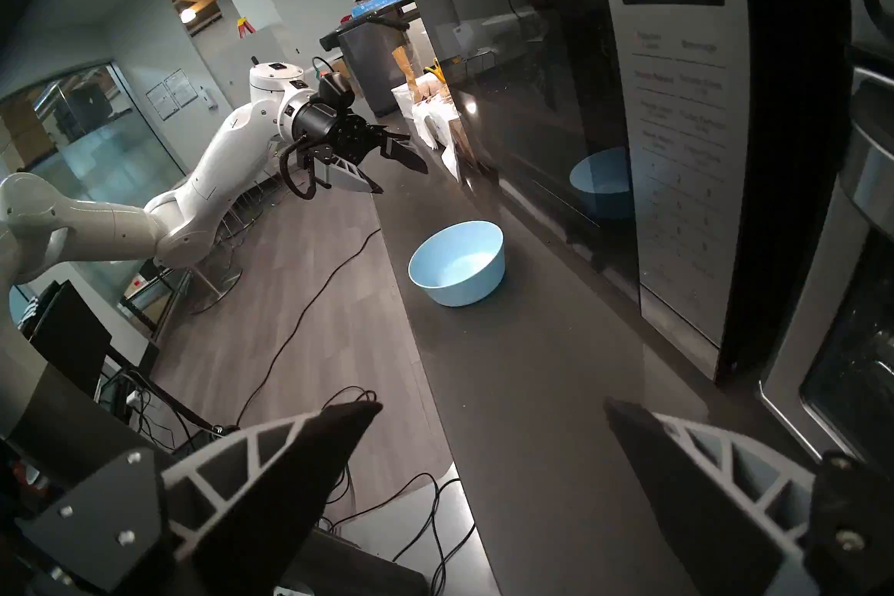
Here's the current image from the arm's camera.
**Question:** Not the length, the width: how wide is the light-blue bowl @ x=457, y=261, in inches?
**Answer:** 4.6 in

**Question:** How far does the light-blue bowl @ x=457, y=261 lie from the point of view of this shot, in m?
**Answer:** 0.493 m

